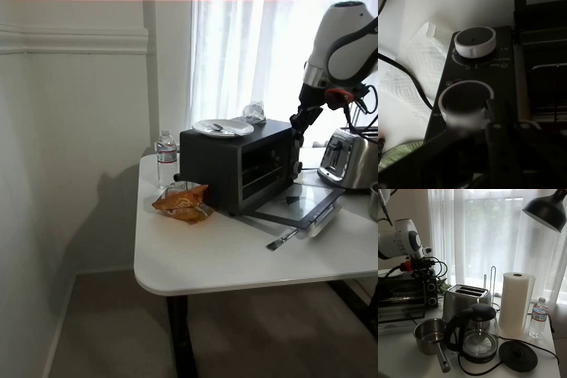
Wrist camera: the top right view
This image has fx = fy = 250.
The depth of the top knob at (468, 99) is 184 mm.
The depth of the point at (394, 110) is 416 mm.
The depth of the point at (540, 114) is 280 mm.
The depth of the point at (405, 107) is 409 mm.
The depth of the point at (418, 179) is 91 mm.
